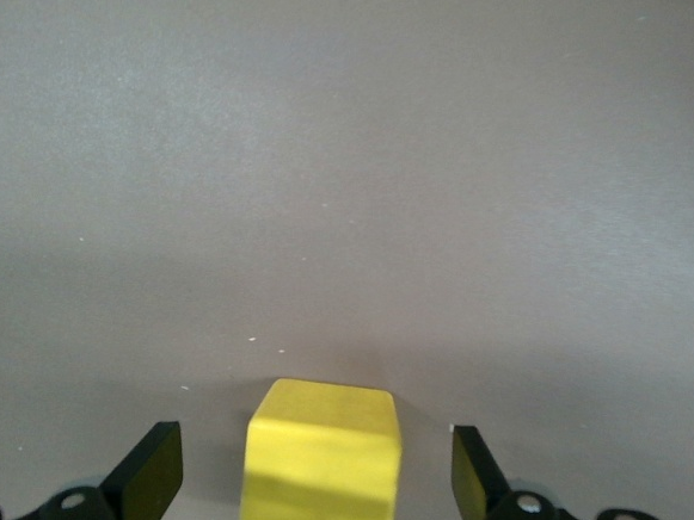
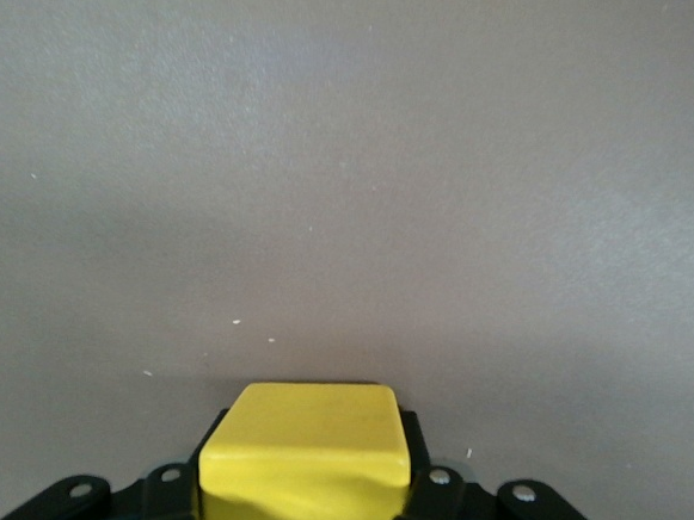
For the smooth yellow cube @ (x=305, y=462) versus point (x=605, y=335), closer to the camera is the smooth yellow cube @ (x=305, y=462).
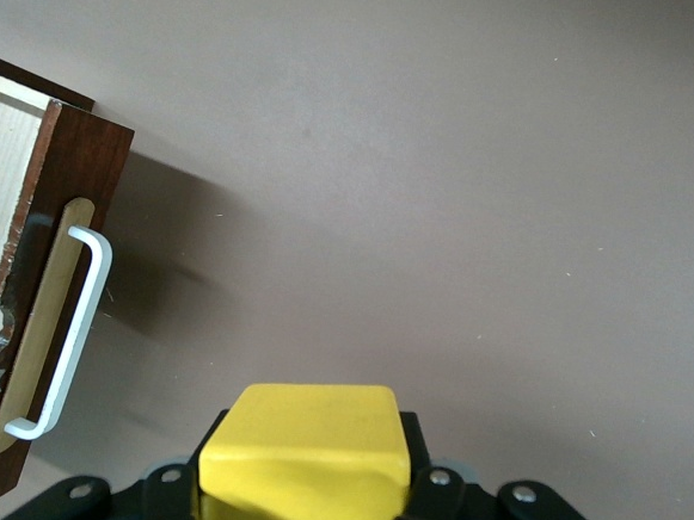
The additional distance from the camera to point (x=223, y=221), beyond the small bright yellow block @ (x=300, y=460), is 359 mm.
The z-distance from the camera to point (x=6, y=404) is 339 mm.
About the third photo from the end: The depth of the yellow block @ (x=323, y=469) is 142 mm.
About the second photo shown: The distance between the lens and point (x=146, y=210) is 152 mm.
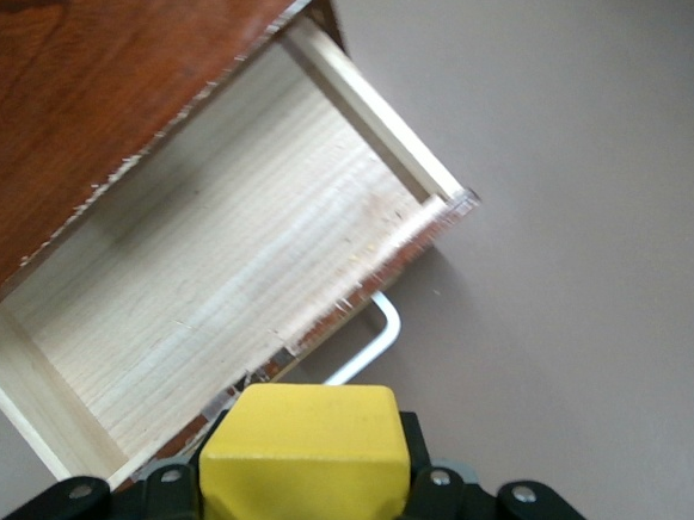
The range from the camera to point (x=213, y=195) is 346 mm.
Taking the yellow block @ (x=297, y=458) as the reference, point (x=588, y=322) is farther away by 315 mm.
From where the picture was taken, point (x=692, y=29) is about 424 mm away.
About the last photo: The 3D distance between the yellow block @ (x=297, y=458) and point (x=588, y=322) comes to 393 mm.
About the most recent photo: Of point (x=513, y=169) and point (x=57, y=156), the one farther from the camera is point (x=513, y=169).
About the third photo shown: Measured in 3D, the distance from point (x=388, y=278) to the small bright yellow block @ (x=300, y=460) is 335 mm.
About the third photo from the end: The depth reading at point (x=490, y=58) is 148 mm.
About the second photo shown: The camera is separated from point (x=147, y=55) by 149 mm.
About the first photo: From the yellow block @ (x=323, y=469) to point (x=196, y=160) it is 128 mm.
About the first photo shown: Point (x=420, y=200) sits 188 mm from the camera.
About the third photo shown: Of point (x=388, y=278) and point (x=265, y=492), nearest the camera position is point (x=265, y=492).
